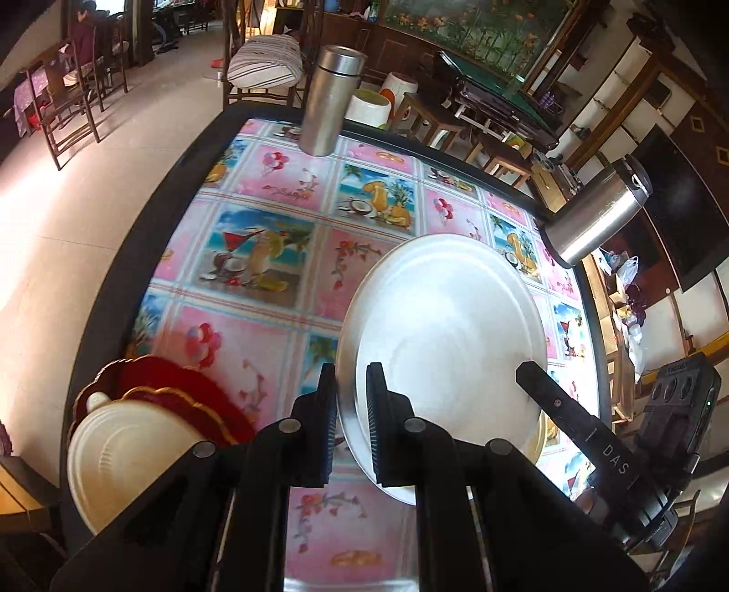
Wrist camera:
The picture puts the surface at x=484, y=81 at a depth of 1334 mm.
From the viewpoint of this photo, the surface at x=517, y=216 is 527 mm away.
The surface at x=292, y=265 sits deeper in the scene than the surface at x=246, y=389, by 72 mm.
Checking the surface at x=532, y=247 against the surface at x=278, y=272, the one with less depth is the surface at x=278, y=272.
Straight-line distance, the surface at x=246, y=389 to the surface at x=532, y=247: 585 mm.
